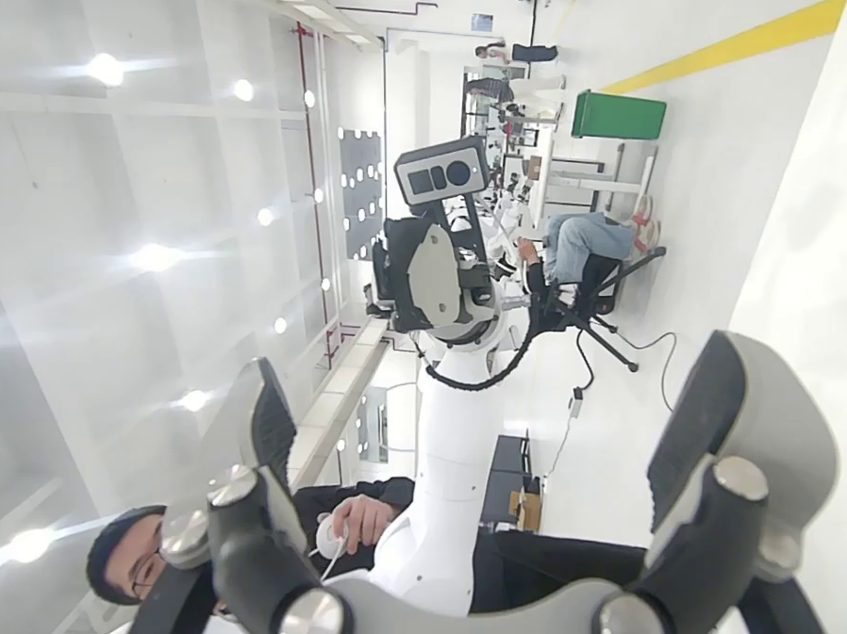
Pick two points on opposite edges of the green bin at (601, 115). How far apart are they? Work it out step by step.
Physical size ≈ 49.6 cm
Opposite edges: (575, 112), (661, 125)
Size in pixels = √((661 − 575)² + (125 − 112)²) = 87 px
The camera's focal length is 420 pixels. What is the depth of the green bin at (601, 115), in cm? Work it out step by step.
Depth = focal length × physical size ÷ size in pixels = 420 × 49.6 ÷ 87 = 239.4 cm
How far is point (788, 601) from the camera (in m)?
0.071
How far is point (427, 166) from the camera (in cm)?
30.9
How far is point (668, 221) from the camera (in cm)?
215.5
